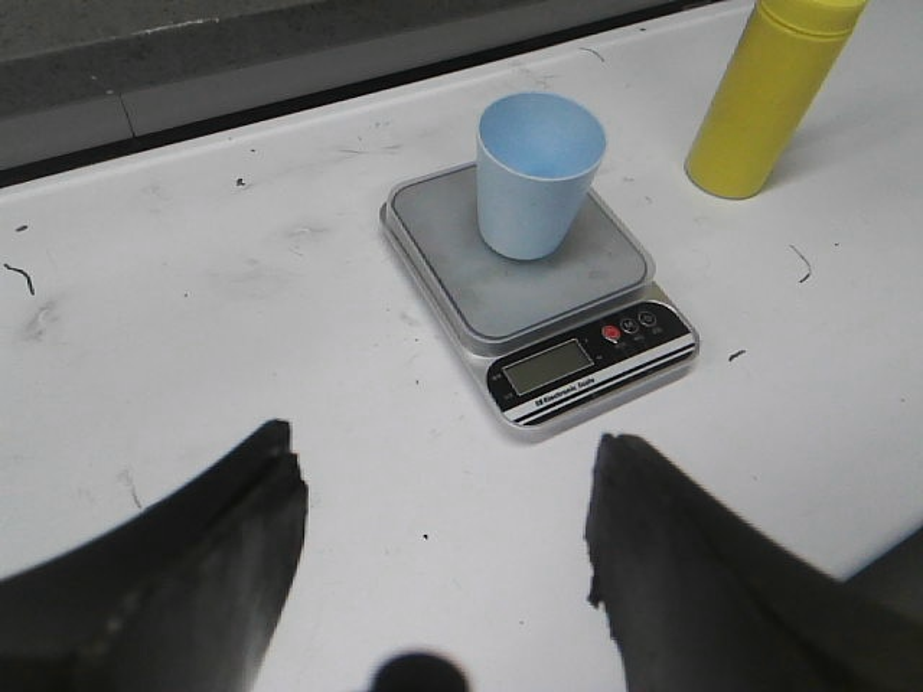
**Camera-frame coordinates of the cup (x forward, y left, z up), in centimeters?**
44.4, -4.9, 10.9

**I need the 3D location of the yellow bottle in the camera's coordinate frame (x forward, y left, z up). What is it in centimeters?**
45.3, -21.0, 17.4

